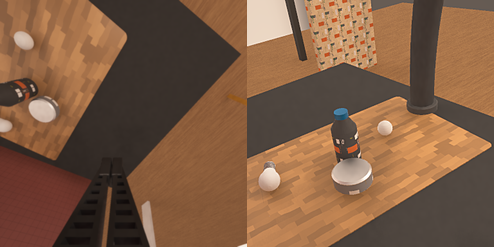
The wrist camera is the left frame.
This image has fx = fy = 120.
Seen from my wrist camera, is the ball above or below my line, and how far? (Unit: cm)
In gripper coordinates, the vertical delta from the gripper's pointing axis to the ball is 11 cm up.
right shift needed to reach the can? Yes or no?
No
Which way is the ball from the fingertips, left or right, and how far? (Unit: cm)
The side-to-side move that centers the gripper on the ball is 23 cm left.
What's the horizontal offset of the bottle from the tool tip in this view? (Unit: cm)
The sideways correction needed to align the end effector with the bottle is 27 cm left.
The ball: how far in front of the fingers, along the direction the hand points? (Unit: cm)
Along where the gripper points, the separation between its tips and the ball is 28 cm.
Ignoring left-right and up-down, how far ahead of the fingers along the gripper's pointing direction is the bottle? (Unit: cm)
Looking down the gripper's axis, the fingertips are behind the bottle by 24 cm.
